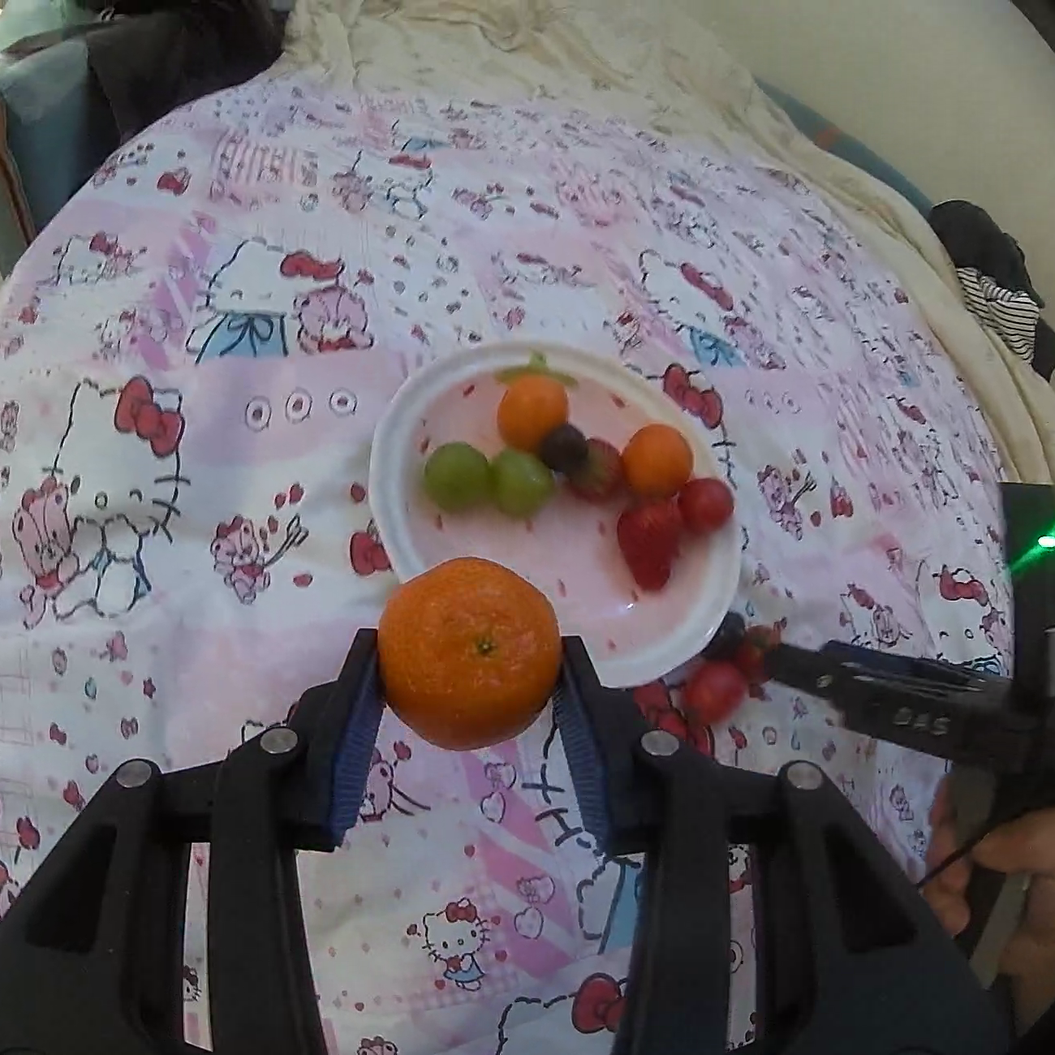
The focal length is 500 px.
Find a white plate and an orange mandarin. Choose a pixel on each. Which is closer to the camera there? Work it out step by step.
White plate: at (381, 454), depth: about 22.6 cm
Orange mandarin: at (469, 653), depth: about 10.3 cm
Depths: 10.3 < 22.6
Closer: orange mandarin
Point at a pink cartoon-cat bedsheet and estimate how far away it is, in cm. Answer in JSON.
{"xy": [220, 488], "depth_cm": 21.9}
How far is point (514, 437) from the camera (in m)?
0.249
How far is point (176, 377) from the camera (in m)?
0.221
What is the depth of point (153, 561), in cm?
19.6
